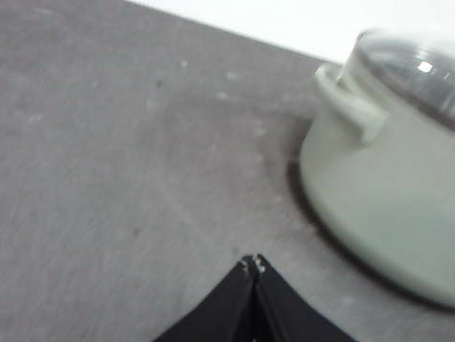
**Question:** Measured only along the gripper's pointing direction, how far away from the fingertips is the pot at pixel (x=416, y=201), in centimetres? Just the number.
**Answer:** 15

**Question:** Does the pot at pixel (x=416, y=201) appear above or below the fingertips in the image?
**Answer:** above

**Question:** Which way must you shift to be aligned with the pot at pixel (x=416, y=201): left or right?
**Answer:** right

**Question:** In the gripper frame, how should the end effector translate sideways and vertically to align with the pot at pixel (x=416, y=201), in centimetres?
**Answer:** 11 to the right; 4 down

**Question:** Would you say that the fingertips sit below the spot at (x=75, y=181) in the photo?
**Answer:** yes

